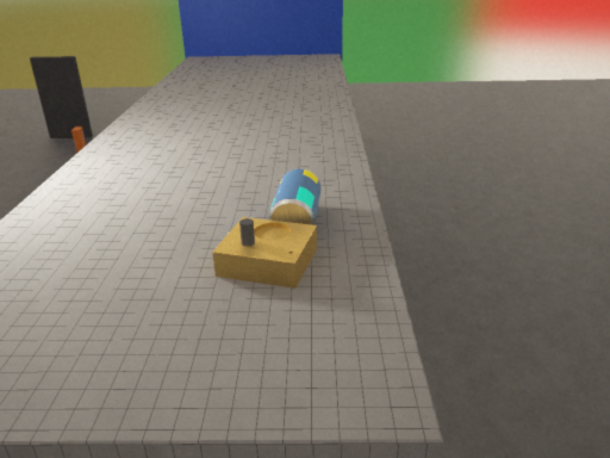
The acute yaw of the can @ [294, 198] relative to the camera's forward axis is 7°.
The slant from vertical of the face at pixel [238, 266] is 0°.
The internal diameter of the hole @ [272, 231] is 5 cm.
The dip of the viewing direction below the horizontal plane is 28°.
